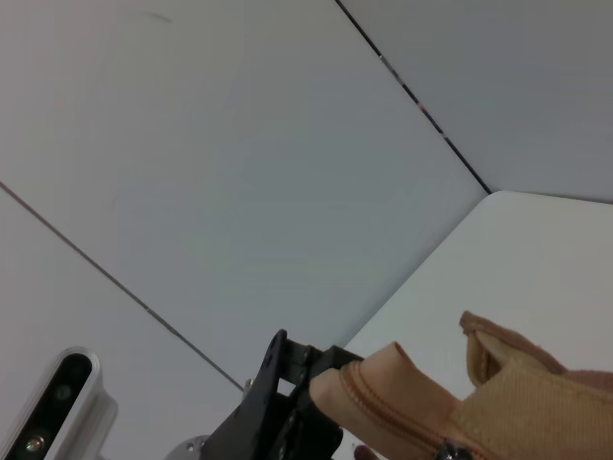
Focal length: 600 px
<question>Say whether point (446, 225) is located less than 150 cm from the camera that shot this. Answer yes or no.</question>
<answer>yes</answer>
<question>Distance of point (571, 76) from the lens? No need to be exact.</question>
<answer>49 cm</answer>
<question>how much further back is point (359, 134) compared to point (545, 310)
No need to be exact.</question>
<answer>18 cm</answer>
